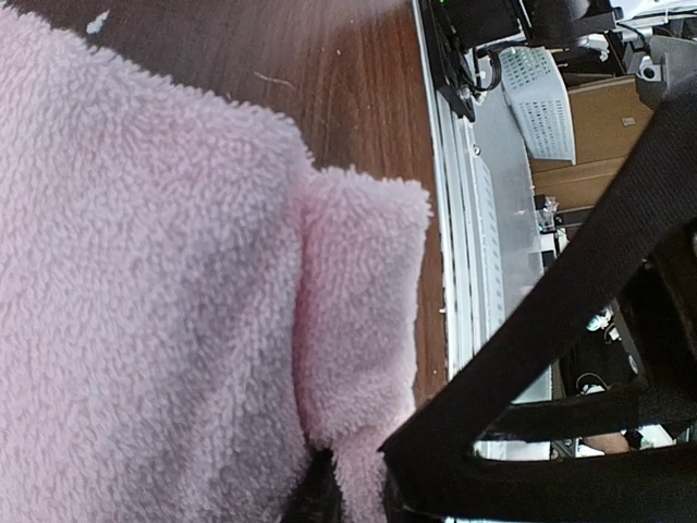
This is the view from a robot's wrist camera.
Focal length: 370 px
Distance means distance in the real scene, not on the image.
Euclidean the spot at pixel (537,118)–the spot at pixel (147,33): 0.670 m
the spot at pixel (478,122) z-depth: 0.318 m
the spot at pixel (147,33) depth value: 0.065 m
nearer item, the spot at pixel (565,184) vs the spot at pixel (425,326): the spot at pixel (425,326)
